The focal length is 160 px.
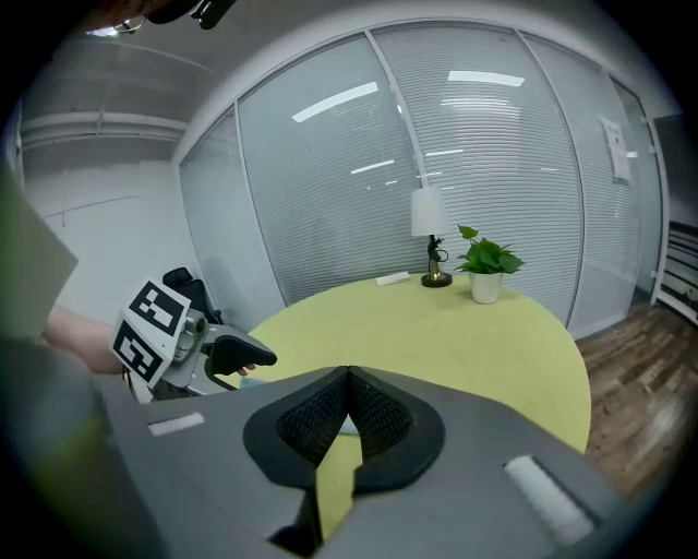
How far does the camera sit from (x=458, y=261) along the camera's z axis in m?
0.781

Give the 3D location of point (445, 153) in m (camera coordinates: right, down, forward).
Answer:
(0.476, -0.634, 0.625)

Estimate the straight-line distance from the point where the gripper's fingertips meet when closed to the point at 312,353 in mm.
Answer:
342

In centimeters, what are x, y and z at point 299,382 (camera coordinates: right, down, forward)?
(-3.0, 6.1, 8.8)

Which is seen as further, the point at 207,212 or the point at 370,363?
the point at 207,212

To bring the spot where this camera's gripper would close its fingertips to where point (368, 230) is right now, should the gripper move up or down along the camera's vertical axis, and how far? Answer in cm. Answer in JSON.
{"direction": "up", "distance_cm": 33.3}

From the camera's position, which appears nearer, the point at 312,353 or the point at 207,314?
the point at 312,353

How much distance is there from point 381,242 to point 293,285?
26.63 inches

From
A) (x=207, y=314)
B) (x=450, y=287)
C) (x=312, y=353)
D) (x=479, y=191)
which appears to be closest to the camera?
(x=312, y=353)

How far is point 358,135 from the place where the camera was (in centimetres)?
71.4

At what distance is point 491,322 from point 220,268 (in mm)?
1906

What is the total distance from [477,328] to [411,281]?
42.1 centimetres

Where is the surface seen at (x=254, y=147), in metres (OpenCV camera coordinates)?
(-0.662, -0.938, 0.874)

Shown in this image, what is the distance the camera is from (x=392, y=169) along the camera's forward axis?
2.419 feet

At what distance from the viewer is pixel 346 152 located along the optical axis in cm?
76.2

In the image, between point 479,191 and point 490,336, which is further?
point 479,191

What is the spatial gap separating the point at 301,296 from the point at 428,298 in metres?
0.882

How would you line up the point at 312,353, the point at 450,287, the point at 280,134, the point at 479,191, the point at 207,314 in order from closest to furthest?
the point at 312,353 < the point at 450,287 < the point at 479,191 < the point at 280,134 < the point at 207,314

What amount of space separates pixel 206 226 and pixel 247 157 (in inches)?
31.26

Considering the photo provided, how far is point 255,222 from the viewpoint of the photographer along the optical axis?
1.068m

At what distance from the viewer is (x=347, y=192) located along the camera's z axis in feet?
2.756

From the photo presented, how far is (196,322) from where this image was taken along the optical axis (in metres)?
0.146

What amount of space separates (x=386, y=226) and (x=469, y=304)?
1.885ft

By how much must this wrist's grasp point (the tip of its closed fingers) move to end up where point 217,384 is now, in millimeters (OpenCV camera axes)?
(-128, 53, 19)

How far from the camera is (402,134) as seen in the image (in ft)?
2.149

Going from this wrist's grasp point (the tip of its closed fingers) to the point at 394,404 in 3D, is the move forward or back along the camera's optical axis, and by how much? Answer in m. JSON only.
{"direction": "back", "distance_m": 0.038}

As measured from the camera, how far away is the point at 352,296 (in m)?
0.729
